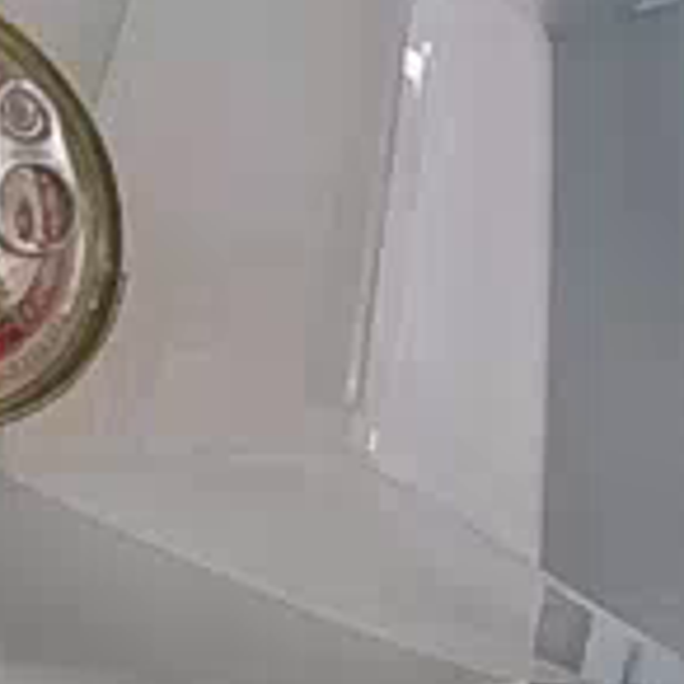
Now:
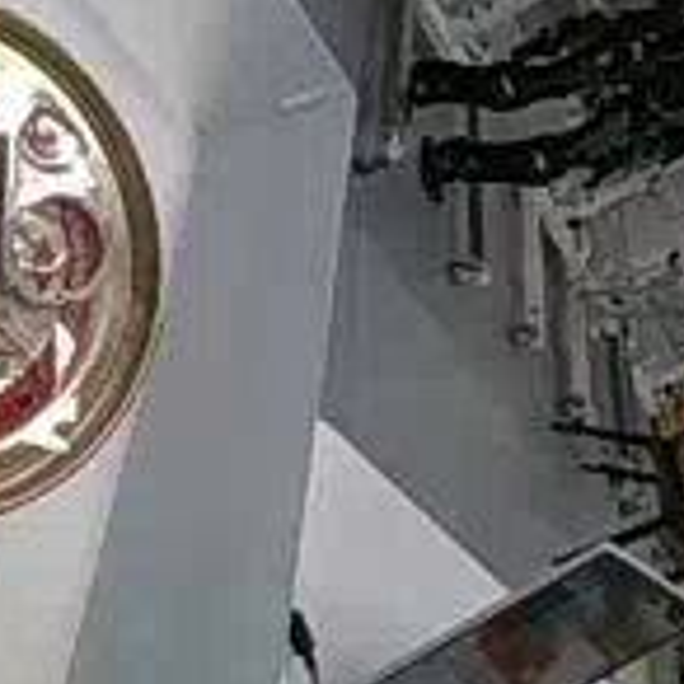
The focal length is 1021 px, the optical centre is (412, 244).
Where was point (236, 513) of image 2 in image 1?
[672, 387]
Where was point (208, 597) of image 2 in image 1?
[661, 457]
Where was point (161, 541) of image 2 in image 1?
[602, 410]
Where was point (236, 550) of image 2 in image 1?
[680, 419]
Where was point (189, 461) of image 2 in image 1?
[614, 342]
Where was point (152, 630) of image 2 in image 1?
[612, 484]
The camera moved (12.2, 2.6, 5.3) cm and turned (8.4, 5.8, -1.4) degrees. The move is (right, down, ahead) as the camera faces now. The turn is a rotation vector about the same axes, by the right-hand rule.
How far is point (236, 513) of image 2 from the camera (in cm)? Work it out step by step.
Same point in image 1: (672, 387)
Lens distortion: small
Without the rotation = (672, 387) rotated by (-8.4, -5.8, 1.4) degrees = (565, 545)
Disparity in x = 565 - 236 = 329 px
Pixels from centre = 565 - 412 = 153 px
Depth = (focal length × move right - pixels from centre × move ahead) / disparity = (1021 × 12.2 - 153 × 5.3) / 329 = (12456.2 - 810.9) / 329 = 11645.3 / 329 = 35.4 cm
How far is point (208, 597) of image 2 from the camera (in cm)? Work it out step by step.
Same point in image 1: (661, 457)
Lens distortion: small
Without the rotation = (661, 457) rotated by (-8.4, -5.8, 1.4) degrees = (555, 619)
Disparity in x = 555 - 208 = 347 px
Pixels from centre = 555 - 412 = 143 px
Depth = (focal length × move right - pixels from centre × move ahead) / disparity = (1021 × 12.2 - 143 × 5.3) / 347 = (12456.2 - 757.9) / 347 = 11698.3 / 347 = 33.7 cm
